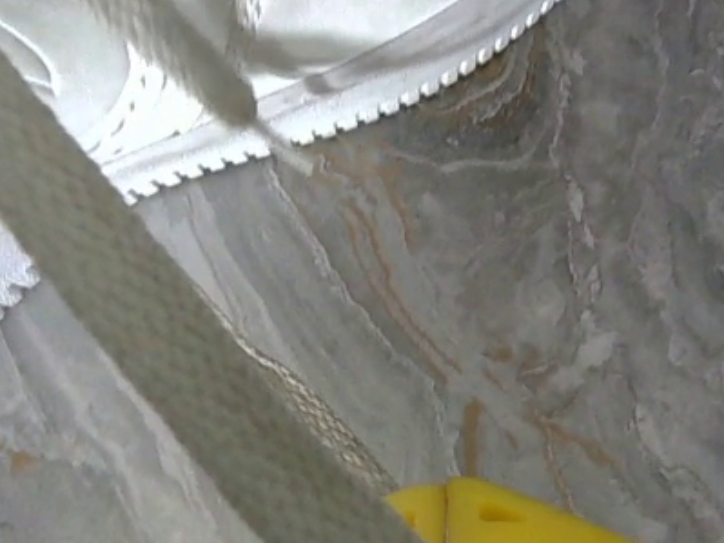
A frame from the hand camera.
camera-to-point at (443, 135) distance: 154 mm
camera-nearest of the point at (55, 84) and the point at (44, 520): the point at (55, 84)
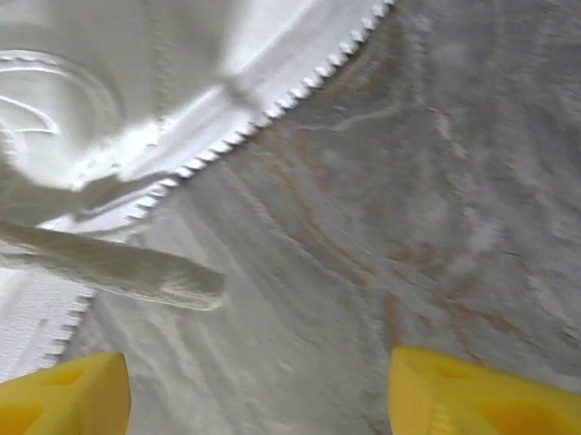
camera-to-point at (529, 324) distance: 120 mm
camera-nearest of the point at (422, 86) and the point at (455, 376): the point at (455, 376)
